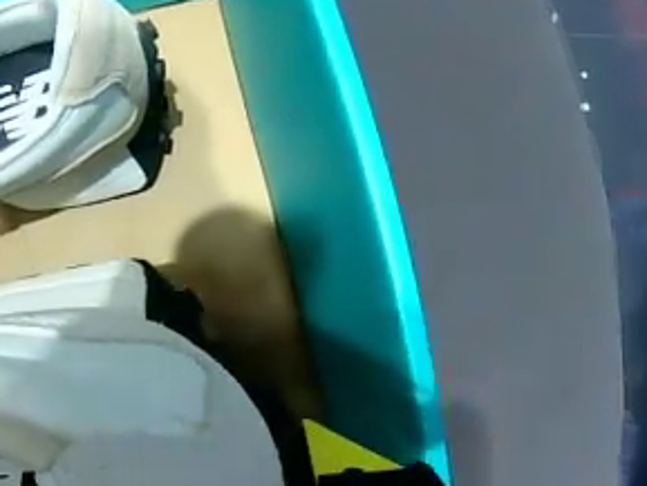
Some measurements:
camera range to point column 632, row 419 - 38 cm
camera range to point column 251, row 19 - 20 cm
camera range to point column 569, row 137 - 35 cm
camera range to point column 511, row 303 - 32 cm
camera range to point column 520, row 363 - 33 cm
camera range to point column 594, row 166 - 36 cm
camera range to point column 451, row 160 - 31 cm
